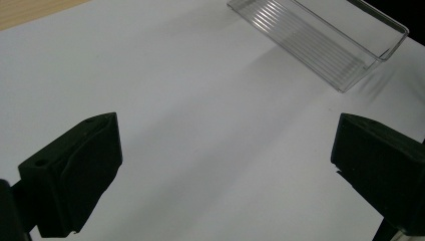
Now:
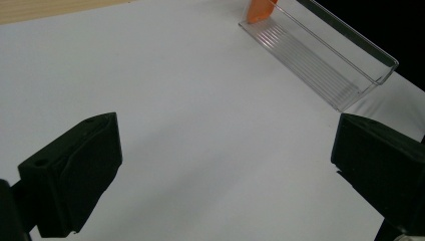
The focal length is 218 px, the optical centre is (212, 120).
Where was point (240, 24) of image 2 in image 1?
[228, 4]
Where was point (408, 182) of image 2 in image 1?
on the gripper
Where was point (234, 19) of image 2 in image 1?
out of view
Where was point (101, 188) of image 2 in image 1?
on the gripper
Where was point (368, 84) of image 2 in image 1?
[372, 60]
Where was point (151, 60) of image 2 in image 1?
[132, 58]
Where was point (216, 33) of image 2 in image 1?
[201, 18]
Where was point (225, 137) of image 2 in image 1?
[213, 135]
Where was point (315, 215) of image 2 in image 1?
[313, 211]
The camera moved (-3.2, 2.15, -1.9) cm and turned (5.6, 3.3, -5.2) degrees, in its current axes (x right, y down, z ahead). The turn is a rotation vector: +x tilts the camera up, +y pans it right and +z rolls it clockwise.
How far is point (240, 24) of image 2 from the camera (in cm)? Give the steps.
In image 1: (228, 4)
Lens distortion: small
With the camera's turn undone = (228, 4) rotated by (-5.6, -3.3, 5.2) degrees = (224, 32)
Parallax in x = 224 - 240 = -16 px
Pixels from centre = 224 - 212 = 12 px
Depth = (focal length * move right - pixels from centre * move ahead) / parallax = (218 * (-3.2) - 12 * (-1.9)) / (-16) = (-697.6 - (-22.8)) / (-16) = -674.8 / (-16) = 42.2 cm
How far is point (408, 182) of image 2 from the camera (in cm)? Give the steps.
In image 1: it moves with the camera, so can't triangulate
Depth: about 6.2 cm
